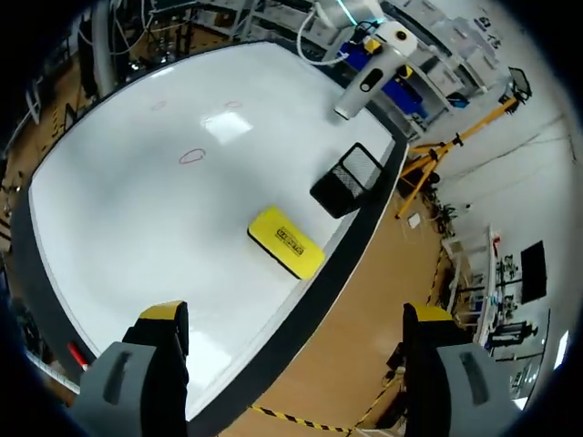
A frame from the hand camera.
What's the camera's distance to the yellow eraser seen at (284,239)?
approx. 25.5 centimetres
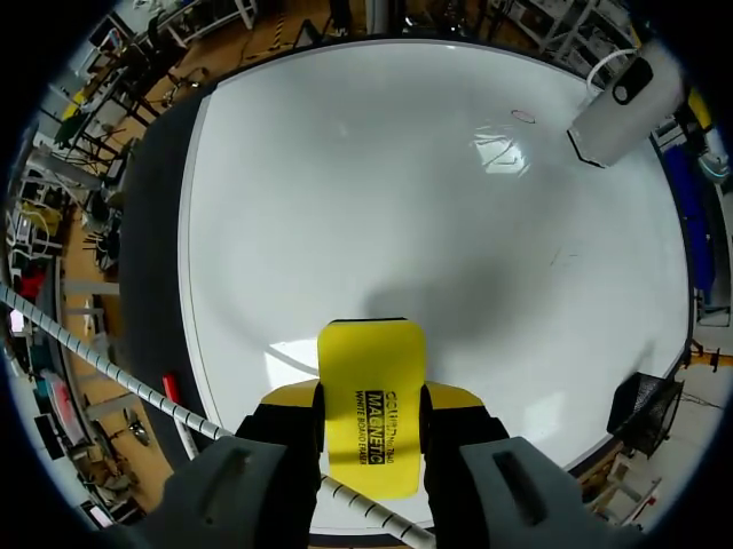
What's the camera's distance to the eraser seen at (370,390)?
approx. 9.4 centimetres
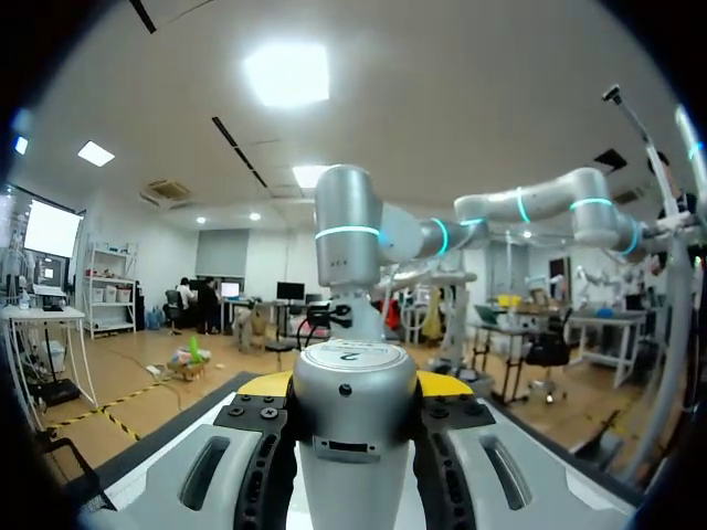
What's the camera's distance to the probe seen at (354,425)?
approx. 6.8 centimetres
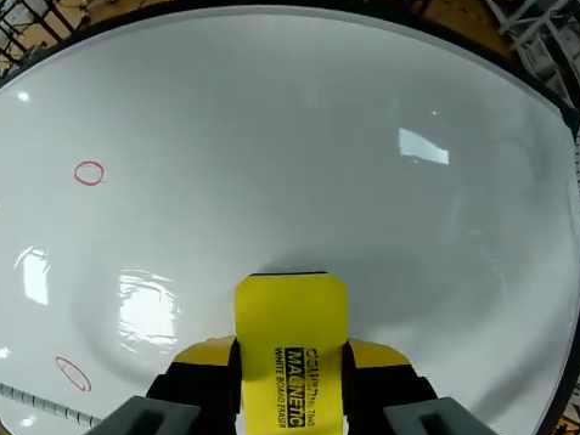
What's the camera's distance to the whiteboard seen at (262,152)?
approx. 14.5 centimetres
